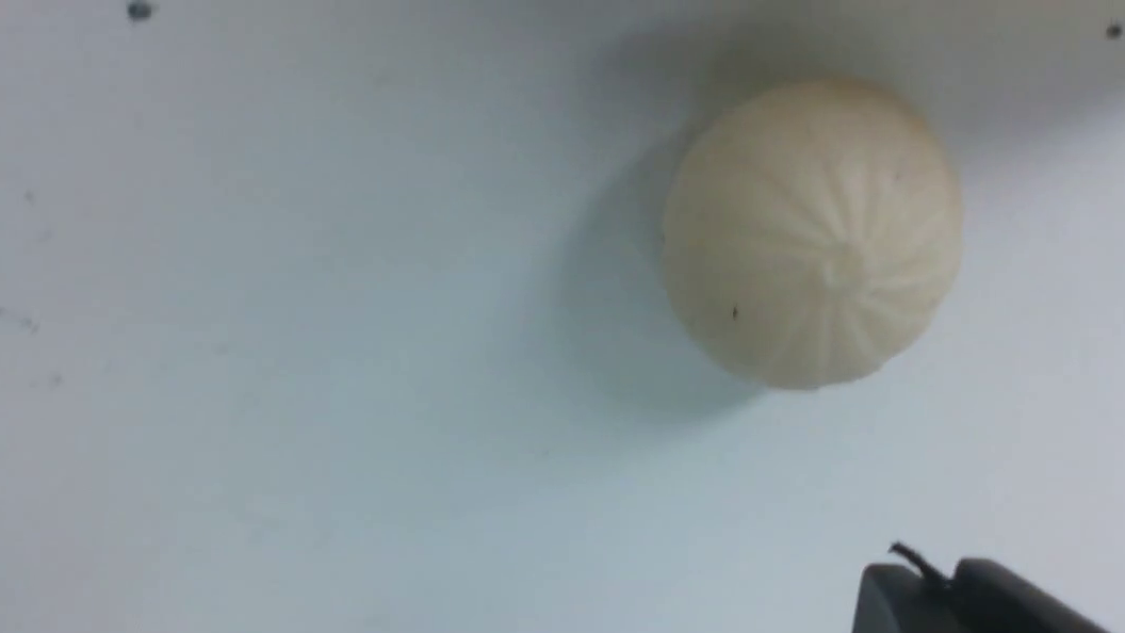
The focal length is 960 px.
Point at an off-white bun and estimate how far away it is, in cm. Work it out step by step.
Location: (814, 209)
Edges: (812, 82), (812, 387)
Size in the image = 387 - 82 = 305 px
True size ≈ 5.1 cm
Distance = focal length * true size / size in the image = 960 * 5.1 / 305 = 16.1 cm
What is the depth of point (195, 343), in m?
0.189
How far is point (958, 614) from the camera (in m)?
0.101
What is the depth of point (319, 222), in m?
0.184
